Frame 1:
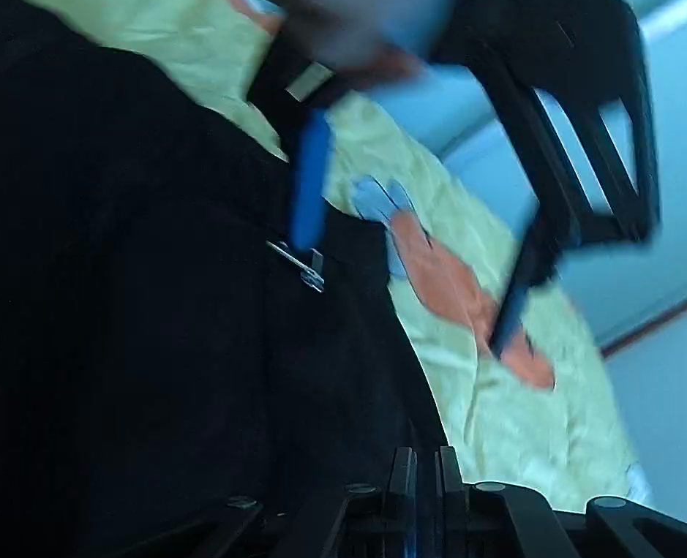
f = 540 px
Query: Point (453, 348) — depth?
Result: approximately 0.334m
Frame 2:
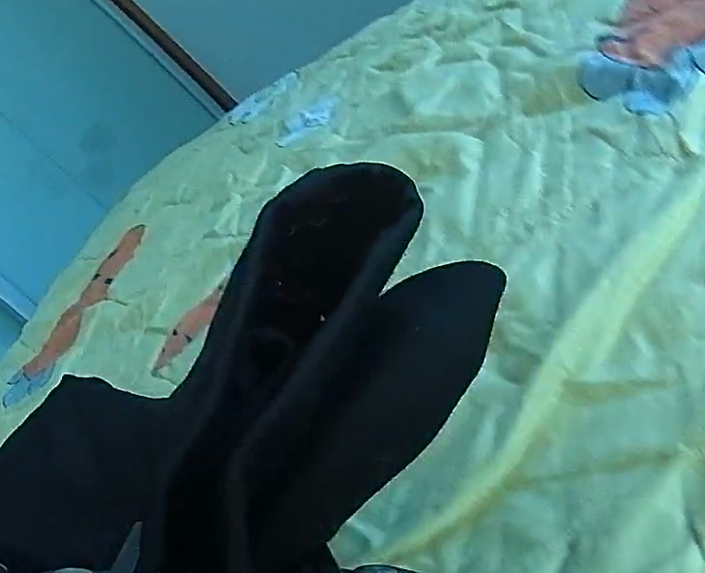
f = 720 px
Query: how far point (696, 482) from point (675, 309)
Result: approximately 0.063m
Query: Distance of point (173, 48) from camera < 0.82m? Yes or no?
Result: no
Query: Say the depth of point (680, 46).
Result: approximately 0.310m
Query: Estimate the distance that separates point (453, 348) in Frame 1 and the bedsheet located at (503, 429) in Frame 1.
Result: approximately 0.061m
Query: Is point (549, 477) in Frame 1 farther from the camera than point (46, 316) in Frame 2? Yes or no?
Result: no
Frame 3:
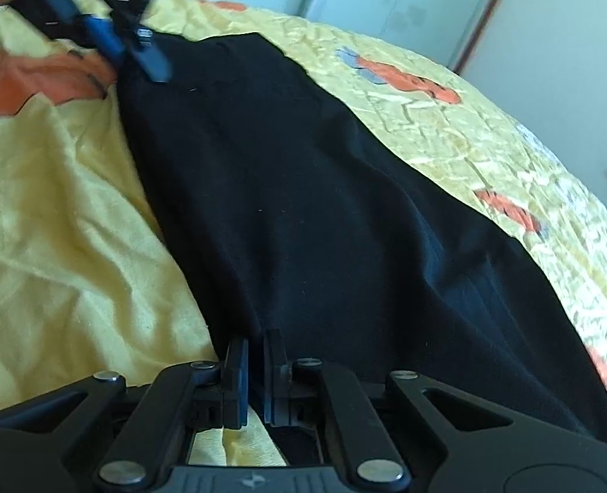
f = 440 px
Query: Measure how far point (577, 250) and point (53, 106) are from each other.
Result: approximately 0.500m
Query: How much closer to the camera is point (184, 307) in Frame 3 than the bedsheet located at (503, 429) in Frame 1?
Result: 0.158m
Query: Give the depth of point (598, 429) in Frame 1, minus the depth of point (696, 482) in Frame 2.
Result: 0.283m
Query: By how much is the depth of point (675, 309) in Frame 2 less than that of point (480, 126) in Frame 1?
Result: 0.672m
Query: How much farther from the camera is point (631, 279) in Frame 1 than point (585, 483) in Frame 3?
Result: 1.369m
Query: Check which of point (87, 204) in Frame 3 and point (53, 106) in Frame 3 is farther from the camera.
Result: point (53, 106) in Frame 3
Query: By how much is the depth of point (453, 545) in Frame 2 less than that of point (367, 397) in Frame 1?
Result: 0.036m
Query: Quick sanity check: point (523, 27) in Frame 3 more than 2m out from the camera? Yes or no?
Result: no
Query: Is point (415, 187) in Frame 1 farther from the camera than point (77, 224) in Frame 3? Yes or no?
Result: yes
